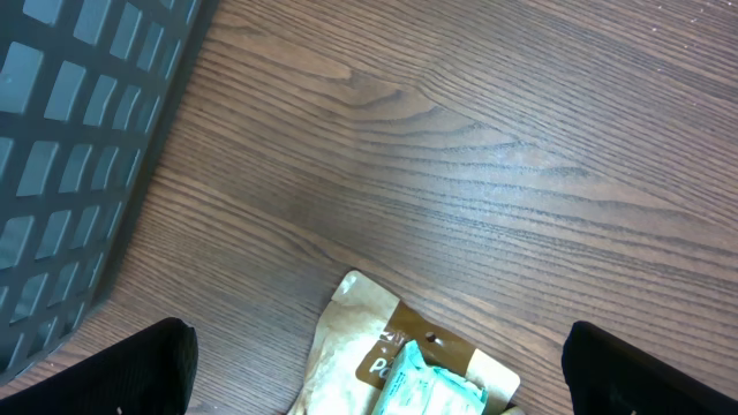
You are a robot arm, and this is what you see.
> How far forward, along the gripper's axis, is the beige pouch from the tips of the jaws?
13.3 centimeters
